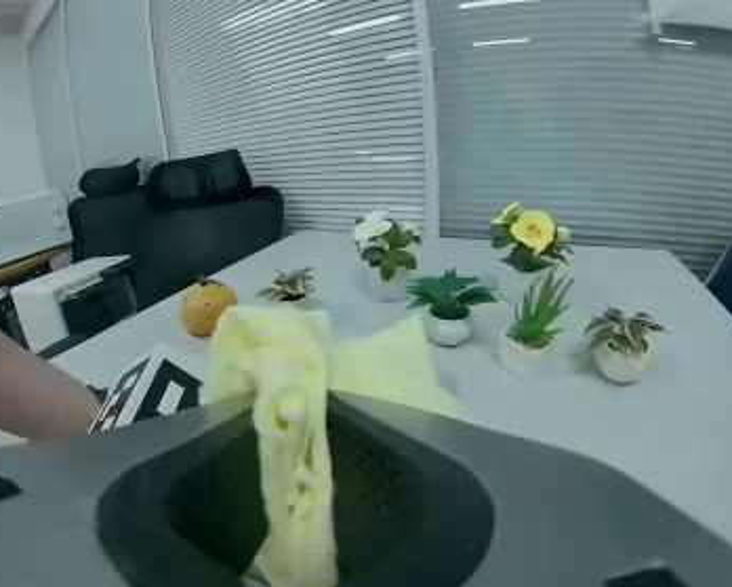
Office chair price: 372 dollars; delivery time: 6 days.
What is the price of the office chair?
372 dollars
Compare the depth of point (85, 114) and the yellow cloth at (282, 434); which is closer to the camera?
yellow cloth at (282, 434)
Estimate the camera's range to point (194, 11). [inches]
29.8
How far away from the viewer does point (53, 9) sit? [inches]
37.5
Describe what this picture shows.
A light yellow cloth hangs over a dark gripper in front of a pale table with small potted plants, in an office with chairs and blinds.
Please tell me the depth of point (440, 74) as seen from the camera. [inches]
26.4
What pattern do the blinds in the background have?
Thin horizontal stripes
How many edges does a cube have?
A cube has 12 edges.
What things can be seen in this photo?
There are several small potted plants, a round orange object, a pale yellow cloth, black office chairs, a table and window blinds.
